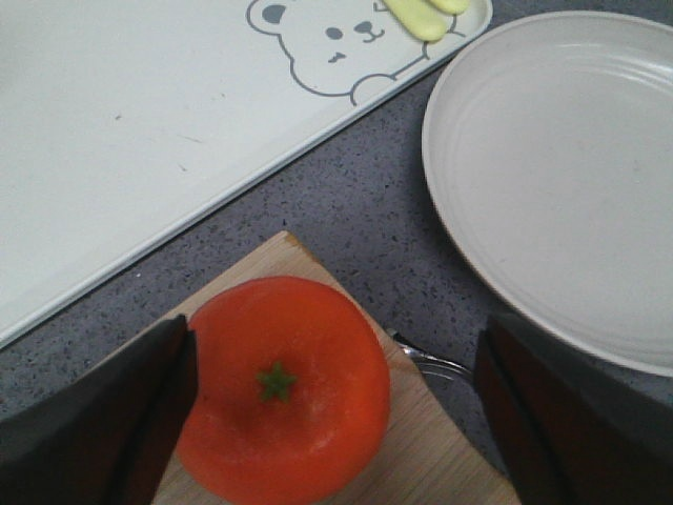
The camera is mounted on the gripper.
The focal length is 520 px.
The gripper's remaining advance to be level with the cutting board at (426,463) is 47 millimeters.
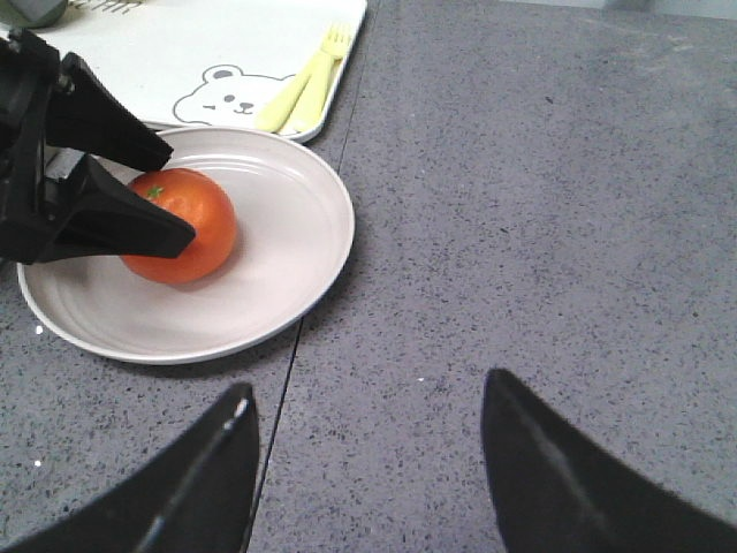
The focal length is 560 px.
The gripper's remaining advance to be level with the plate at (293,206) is 285 millimeters.
